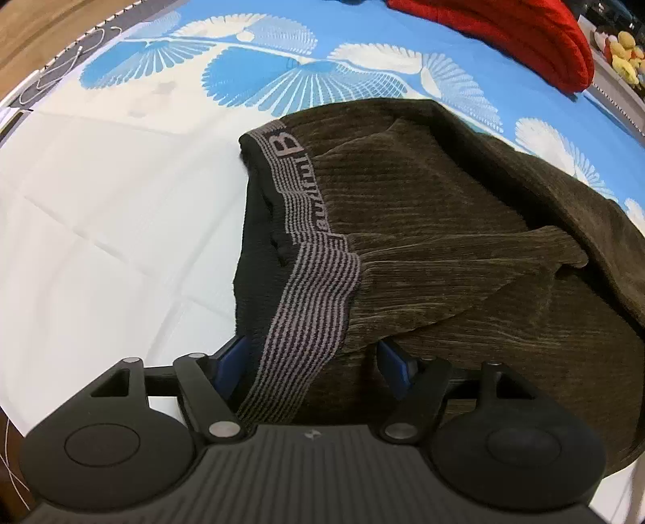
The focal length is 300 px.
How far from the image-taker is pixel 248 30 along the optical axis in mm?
398

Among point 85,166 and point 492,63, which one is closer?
point 85,166

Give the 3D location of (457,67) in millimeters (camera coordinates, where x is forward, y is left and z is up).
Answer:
(418, -267, 379)

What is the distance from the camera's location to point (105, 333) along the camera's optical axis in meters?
0.192

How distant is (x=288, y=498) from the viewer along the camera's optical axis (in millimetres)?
42

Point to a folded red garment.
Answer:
[524,35]

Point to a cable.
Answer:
[79, 50]

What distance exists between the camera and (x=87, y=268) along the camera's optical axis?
0.690 feet

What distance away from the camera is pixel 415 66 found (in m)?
0.389

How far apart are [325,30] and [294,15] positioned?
102 mm

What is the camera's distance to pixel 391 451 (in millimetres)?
54

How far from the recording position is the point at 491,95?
395mm

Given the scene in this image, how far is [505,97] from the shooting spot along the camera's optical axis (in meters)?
0.404

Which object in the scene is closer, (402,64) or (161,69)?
(161,69)

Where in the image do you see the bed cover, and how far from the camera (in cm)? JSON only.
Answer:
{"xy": [258, 68], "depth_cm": 34.2}

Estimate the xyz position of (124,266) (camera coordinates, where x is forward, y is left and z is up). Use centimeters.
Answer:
(21.6, 15.9, 0.4)

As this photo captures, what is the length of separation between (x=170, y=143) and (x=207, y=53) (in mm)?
221

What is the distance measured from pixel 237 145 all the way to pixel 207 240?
0.112 m

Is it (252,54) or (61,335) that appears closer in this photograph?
(61,335)

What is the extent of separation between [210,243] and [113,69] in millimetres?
428
